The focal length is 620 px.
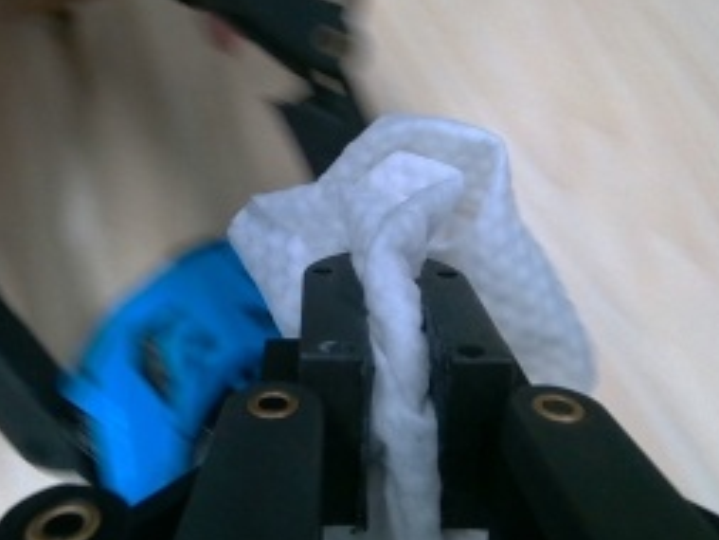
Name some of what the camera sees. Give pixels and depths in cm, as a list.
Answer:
- white wet wipe [427,231]: 8.8 cm

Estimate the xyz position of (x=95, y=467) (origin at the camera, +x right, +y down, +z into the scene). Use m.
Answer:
(-0.046, 0.034, 0.104)

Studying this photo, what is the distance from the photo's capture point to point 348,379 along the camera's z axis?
6.9cm

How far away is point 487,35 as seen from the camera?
180mm

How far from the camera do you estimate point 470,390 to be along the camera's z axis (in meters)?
0.07

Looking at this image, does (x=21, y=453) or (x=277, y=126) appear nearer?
(x=21, y=453)

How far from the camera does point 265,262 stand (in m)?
0.09

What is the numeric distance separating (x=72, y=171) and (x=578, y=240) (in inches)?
5.02

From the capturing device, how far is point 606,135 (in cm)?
16.9

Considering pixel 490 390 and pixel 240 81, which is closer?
pixel 490 390

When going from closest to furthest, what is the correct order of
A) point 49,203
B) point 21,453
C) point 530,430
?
point 530,430
point 21,453
point 49,203

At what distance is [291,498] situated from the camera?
0.173ft

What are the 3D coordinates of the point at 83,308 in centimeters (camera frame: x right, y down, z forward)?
(-6.3, 0.9, 13.8)

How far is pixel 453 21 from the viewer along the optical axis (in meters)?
0.18

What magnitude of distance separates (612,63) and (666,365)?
0.287 feet

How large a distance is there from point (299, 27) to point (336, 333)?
0.06m

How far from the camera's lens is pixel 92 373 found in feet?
0.36

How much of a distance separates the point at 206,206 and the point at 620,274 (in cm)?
10.2
